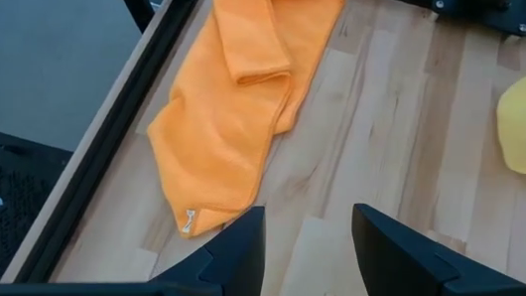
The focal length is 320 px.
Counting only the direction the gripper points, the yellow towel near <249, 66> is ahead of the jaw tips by 12 inches.
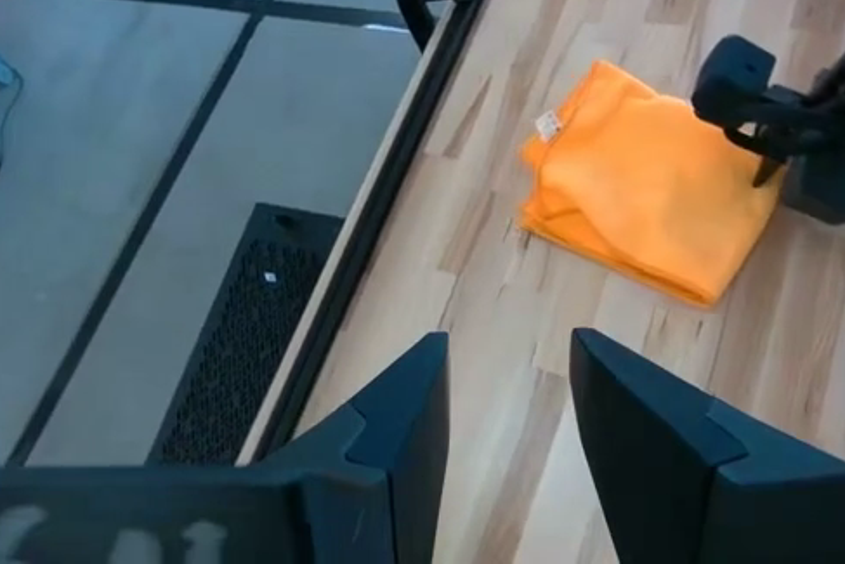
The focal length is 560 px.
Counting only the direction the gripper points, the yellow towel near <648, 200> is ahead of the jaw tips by 15 inches.
